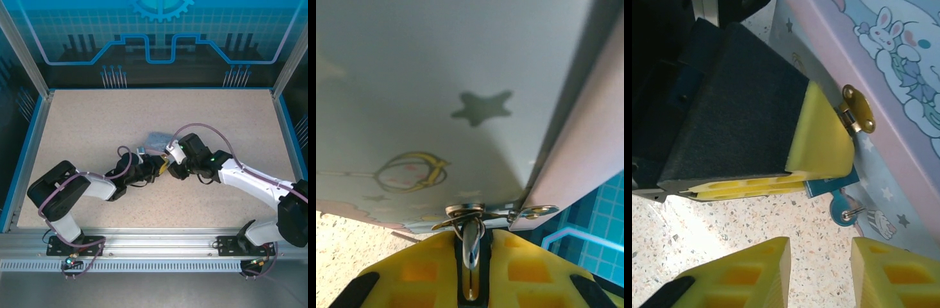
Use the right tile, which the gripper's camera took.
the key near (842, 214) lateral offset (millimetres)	right by 11
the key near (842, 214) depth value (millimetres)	125
